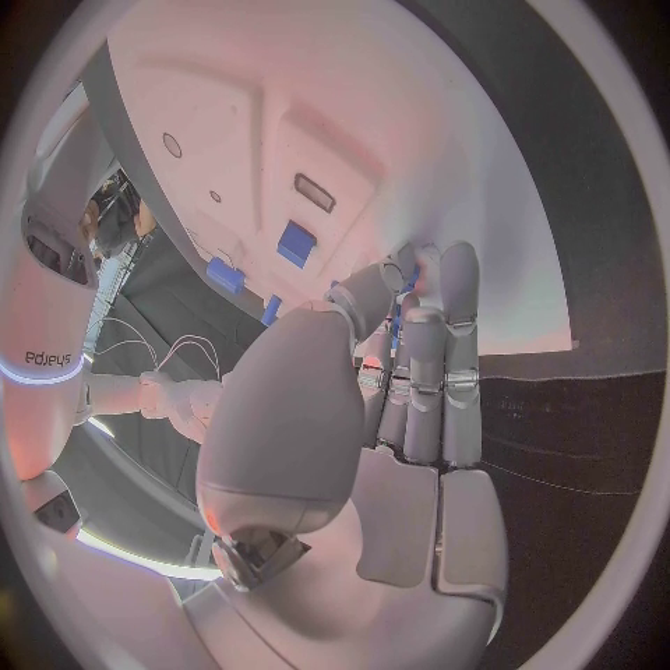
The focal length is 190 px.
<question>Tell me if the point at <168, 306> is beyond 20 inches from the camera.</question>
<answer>yes</answer>
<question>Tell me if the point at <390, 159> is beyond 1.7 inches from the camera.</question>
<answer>yes</answer>
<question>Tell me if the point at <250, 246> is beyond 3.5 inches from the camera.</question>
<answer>yes</answer>
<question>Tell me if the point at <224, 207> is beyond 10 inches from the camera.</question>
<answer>no</answer>
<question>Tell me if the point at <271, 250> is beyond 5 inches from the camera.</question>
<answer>yes</answer>
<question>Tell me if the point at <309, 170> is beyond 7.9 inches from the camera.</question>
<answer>no</answer>
